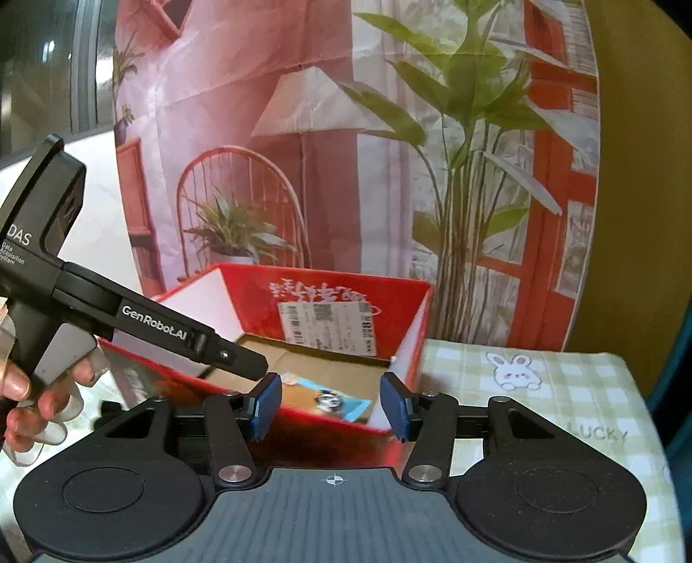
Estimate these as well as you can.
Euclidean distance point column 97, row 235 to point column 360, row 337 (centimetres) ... 111.3
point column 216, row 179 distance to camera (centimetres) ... 66.8
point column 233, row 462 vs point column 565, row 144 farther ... point column 565, row 144
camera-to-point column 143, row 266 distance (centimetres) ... 97.2
